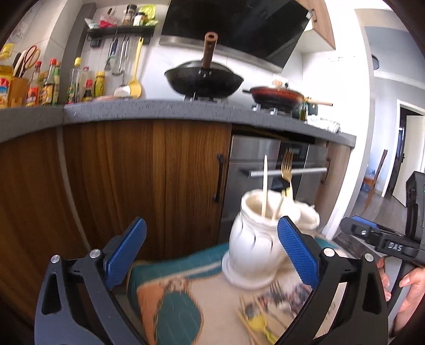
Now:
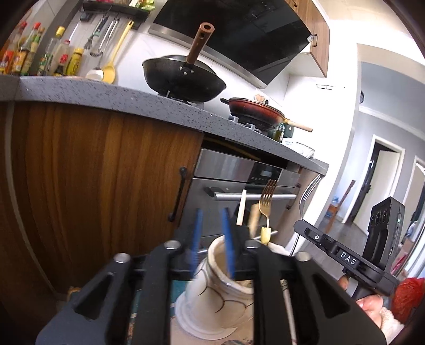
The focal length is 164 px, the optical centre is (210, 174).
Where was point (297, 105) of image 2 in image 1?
[316, 82]
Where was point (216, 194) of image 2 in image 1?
[251, 173]
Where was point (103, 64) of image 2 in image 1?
[128, 81]
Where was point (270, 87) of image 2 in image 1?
[286, 69]
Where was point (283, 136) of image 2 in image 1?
[308, 114]
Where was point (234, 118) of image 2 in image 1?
[257, 105]
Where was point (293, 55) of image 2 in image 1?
[299, 35]
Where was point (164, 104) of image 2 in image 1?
[194, 107]
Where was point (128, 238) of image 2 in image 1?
[180, 222]
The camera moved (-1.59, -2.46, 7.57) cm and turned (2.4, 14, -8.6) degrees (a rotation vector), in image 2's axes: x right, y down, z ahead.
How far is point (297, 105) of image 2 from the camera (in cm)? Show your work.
In image 1: (316, 82)
Lens distortion: too large to triangulate
Depth by eye ≈ 117.3 cm
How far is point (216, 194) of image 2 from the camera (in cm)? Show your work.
In image 1: (251, 173)
Lens distortion: small
Without the rotation = (251, 173) rotated by (-2.4, -14, 8.6) degrees = (209, 183)
Disparity in y = 183 - 194 = -11 px
Pixels from centre = 183 - 174 = 9 px
Depth = (focal length × move down - pixels from centre × move ahead) / disparity = (164 × (-2.46) - 9 × 7.57) / (-11) = (-403.44 - 68.13) / (-11) = -471.57 / (-11) = 42.9 cm
